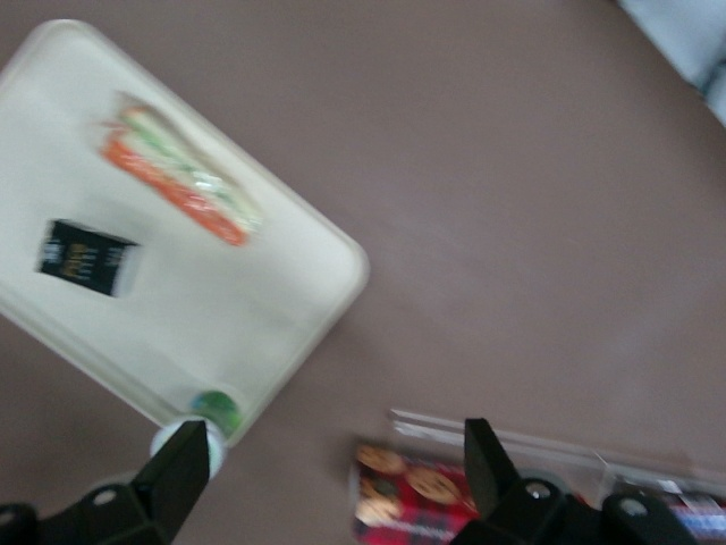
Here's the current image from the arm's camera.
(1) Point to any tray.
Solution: <296, 329>
